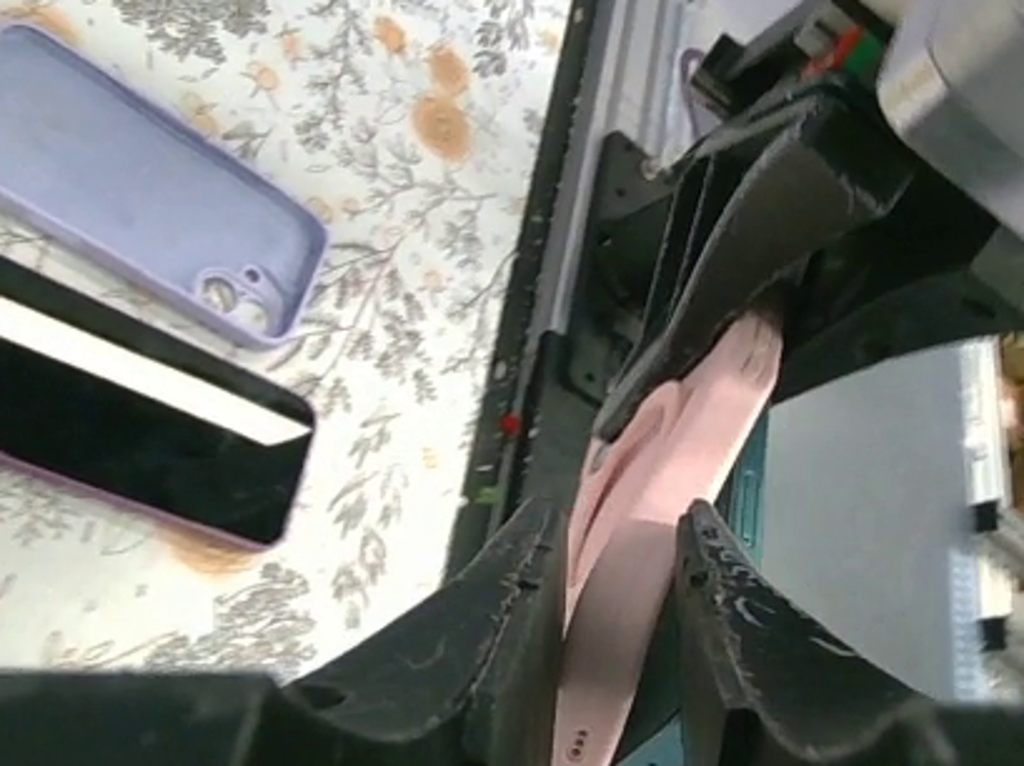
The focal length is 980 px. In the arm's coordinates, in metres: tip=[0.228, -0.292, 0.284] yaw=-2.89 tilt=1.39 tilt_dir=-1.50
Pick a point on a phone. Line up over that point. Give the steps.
Phone: pixel (13, 369)
Where the gripper would land: (38, 700)
Error right in the picture ≈ -0.038 m
Error up in the picture ≈ 0.107 m
Picture right, in the arm's axes = (cos(yaw), sin(yaw)) = (cos(-2.89), sin(-2.89)) = (-0.969, -0.249)
Picture up, in the arm's axes = (-sin(yaw), cos(yaw)) = (0.249, -0.969)
Move = error right * picture right + error up * picture up = -0.038 * (-0.969, -0.249) + 0.107 * (0.249, -0.969) = (0.063, -0.094) m
Target = tip + move = (0.228, -0.292) + (0.063, -0.094) = (0.291, -0.386) m
Distance to move = sqrt(0.063^2 + (-0.094)^2) = 0.113 m
Lined up to begin with (within 0.02 m)? 0.113 >= 0.02, so no
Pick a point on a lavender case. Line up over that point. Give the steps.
Lavender case: pixel (31, 126)
Where the gripper would land: (38, 700)
Error right in the picture ≈ -0.058 m
Error up in the picture ≈ 0.206 m
Picture right, in the arm's axes = (cos(yaw), sin(yaw)) = (cos(-2.89), sin(-2.89)) = (-0.969, -0.249)
Picture up, in the arm's axes = (-sin(yaw), cos(yaw)) = (0.249, -0.969)
Move = error right * picture right + error up * picture up = -0.058 * (-0.969, -0.249) + 0.206 * (0.249, -0.969) = (0.107, -0.185) m
Target = tip + move = (0.228, -0.292) + (0.107, -0.185) = (0.335, -0.477) m
Distance to move = sqrt(0.107^2 + (-0.185)^2) = 0.214 m
Lined up to begin with (within 0.02 m)? 0.214 >= 0.02, so no
